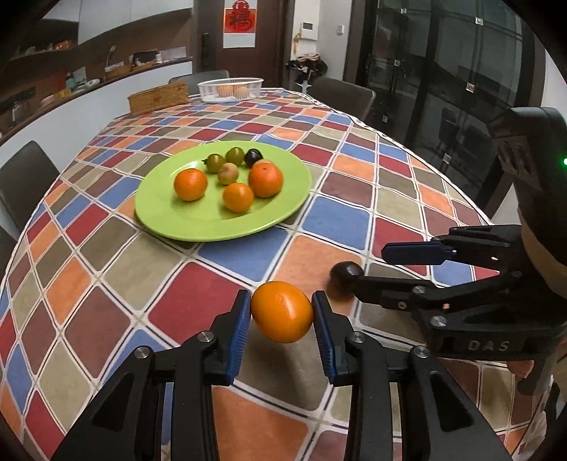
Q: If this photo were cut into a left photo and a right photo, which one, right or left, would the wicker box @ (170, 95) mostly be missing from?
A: Right
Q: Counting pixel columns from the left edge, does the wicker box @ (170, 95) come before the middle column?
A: Yes
